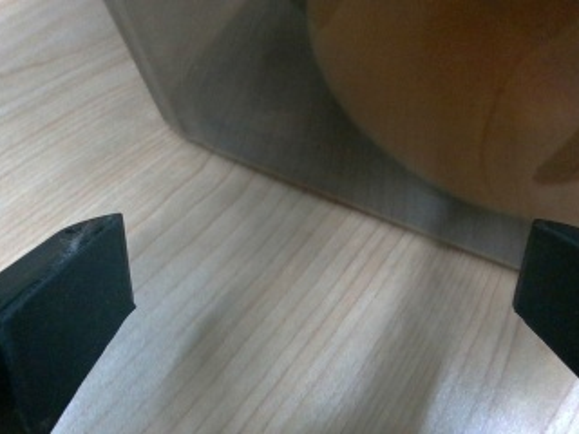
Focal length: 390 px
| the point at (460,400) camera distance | 113 mm |
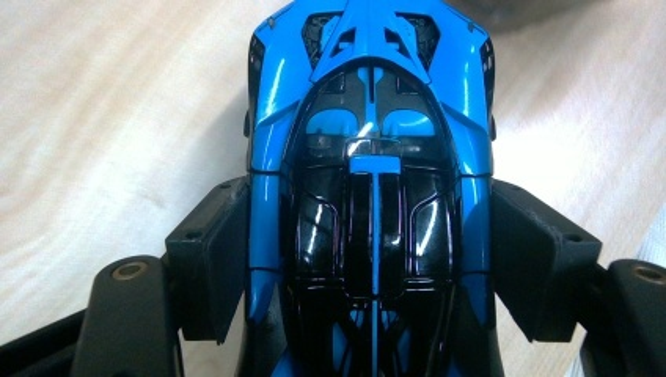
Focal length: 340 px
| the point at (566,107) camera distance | 168 mm |
